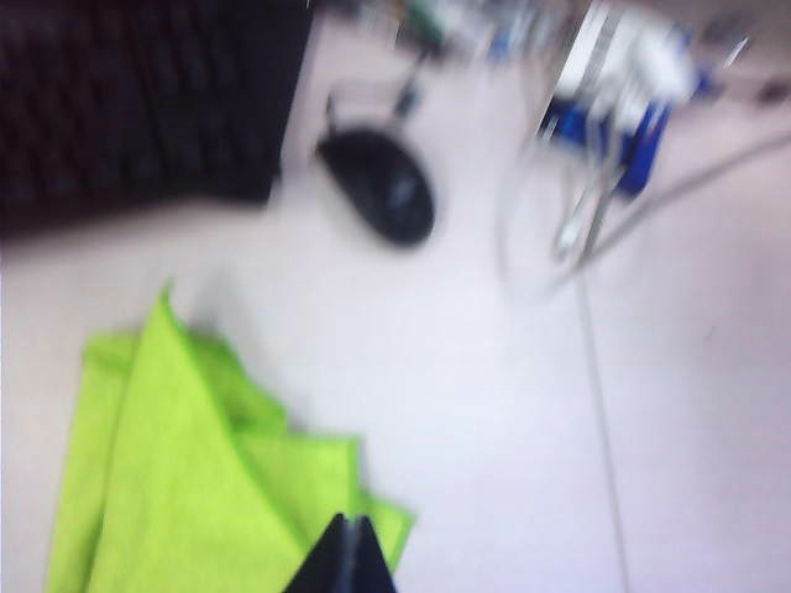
Q1. Which half of the photo, right or left, would you crop off to get rid of the part of the black keyboard at <136, 101>?
A1. left

Q2. Suppose the image were accidentally flipped horizontally. Would the mouse then show up to the left or right of the lime-green rag?
A2. left

Q3. A tool is carried from the mouse straight over to the lime-green rag. Does it head right or left in the picture?
A3. left

